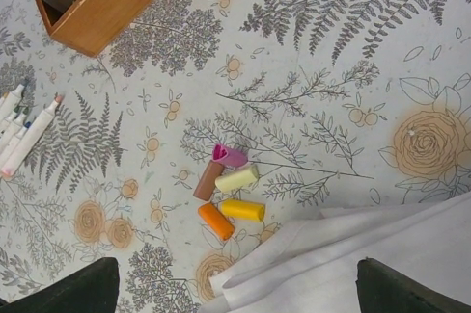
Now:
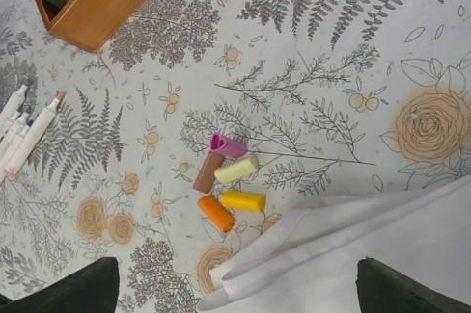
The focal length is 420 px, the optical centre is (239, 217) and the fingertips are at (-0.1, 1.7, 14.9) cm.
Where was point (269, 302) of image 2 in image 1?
[268, 311]
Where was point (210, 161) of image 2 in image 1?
[211, 170]
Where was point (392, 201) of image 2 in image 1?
[389, 215]
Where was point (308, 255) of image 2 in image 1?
[307, 265]
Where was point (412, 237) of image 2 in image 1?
[408, 251]
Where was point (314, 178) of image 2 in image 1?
[313, 190]
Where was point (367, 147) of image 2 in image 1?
[365, 161]
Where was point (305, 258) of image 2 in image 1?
[304, 268]
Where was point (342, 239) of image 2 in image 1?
[340, 250]
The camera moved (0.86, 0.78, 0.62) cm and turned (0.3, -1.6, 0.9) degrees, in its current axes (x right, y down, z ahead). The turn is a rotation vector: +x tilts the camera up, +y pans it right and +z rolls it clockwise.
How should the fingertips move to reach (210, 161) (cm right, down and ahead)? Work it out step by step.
Same point in image 1: (211, 170)
Lens distortion: small
With the camera's turn undone = (211, 170) rotated by (-0.3, 1.6, -0.9) degrees = (222, 173)
Shift in x = 222 - 210 = 12 px
Pixels from centre = 222 - 239 = -17 px
Depth = (focal length · move right - pixels from centre · move ahead) / shift = (420 · 0.86 - (-17) · 0.62) / 12 = (361.2 - (-10.54)) / 12 = 371.74 / 12 = 31.0 cm
Right of the camera = (x - centre x) · depth / focal length = (210 - 239) · 31.0 / 420 = -2.1 cm
Down from the camera = (y - centre y) · depth / focal length = (161 - 217) · 31.0 / 420 = -4.1 cm
From the fingertips = (right, down, depth) - fingertips = (-2.1, -4.1, 31.0) - (-0.1, 1.7, 14.9) = (-2.0, -5.8, 16.1) cm
Between the fingers? no
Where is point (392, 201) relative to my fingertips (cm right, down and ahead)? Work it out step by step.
Same point in image 1: (389, 215)
Lens distortion: small
With the camera's turn undone = (389, 215) rotated by (-0.3, 1.6, -0.9) degrees = (402, 215)
Shift in y = 215 - 201 = 14 px
Pixels from centre = 215 - 217 = -2 px
Depth = (focal length · move down - pixels from centre · move ahead) / shift = (420 · 0.78 - (-2) · 0.62) / 14 = (327.6 - (-1.24)) / 14 = 328.84 / 14 = 23.5 cm
Right of the camera = (x - centre x) · depth / focal length = (392 - 239) · 23.5 / 420 = 8.6 cm
Down from the camera = (y - centre y) · depth / focal length = (201 - 217) · 23.5 / 420 = -0.9 cm
From the fingertips = (right, down, depth) - fingertips = (8.6, -0.9, 23.5) - (-0.1, 1.7, 14.9) = (8.7, -2.6, 8.6) cm
Between the fingers? no
